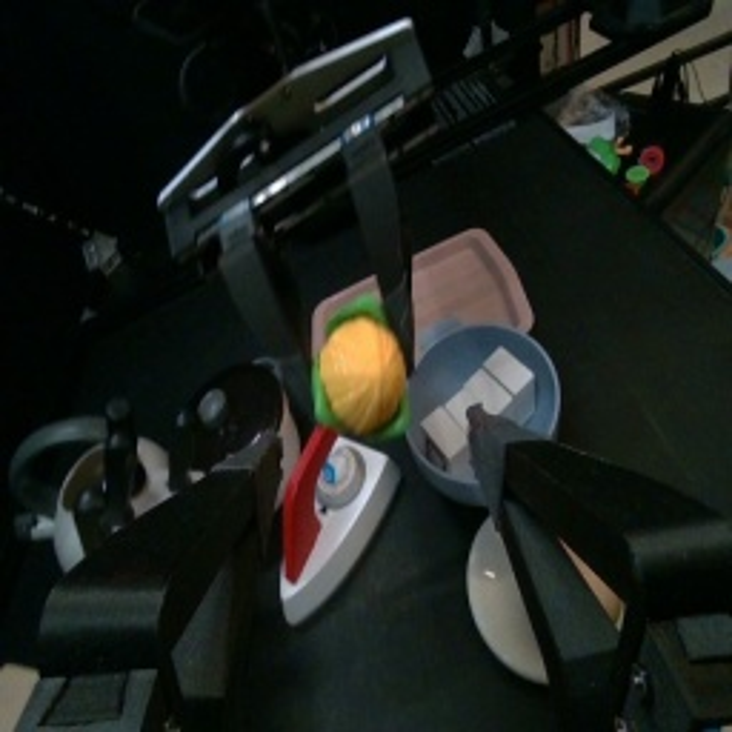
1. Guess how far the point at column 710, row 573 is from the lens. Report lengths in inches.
2.8 in.
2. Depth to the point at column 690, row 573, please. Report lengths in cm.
7.2 cm.
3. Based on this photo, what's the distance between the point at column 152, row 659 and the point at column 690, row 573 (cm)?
8.6 cm.
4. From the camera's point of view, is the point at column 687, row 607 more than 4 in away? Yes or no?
No.
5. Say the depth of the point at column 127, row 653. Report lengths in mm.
69 mm.
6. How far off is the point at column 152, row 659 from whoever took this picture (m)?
0.069 m.
